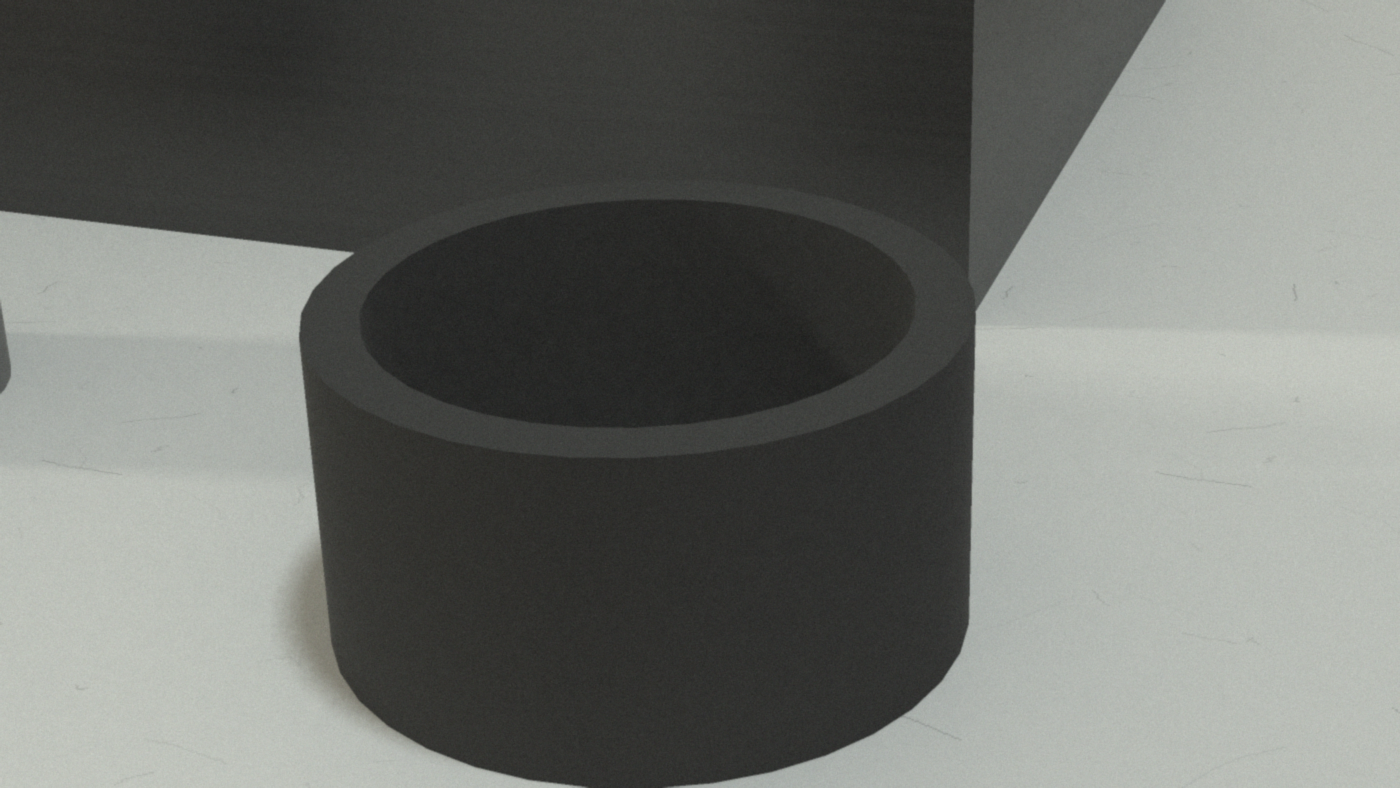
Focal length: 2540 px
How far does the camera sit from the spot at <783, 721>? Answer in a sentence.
The range from the camera to the spot at <783, 721> is 327 mm.
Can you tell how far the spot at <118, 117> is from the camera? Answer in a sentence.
Judging by eye, the spot at <118, 117> is 496 mm from the camera.
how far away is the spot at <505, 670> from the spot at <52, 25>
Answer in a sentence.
The estimated distance from the spot at <505, 670> to the spot at <52, 25> is 223 mm.
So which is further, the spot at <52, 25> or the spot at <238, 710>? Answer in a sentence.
Between the spot at <52, 25> and the spot at <238, 710>, the greater distance from the camera belongs to the spot at <52, 25>.
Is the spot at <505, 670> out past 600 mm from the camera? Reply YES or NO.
NO
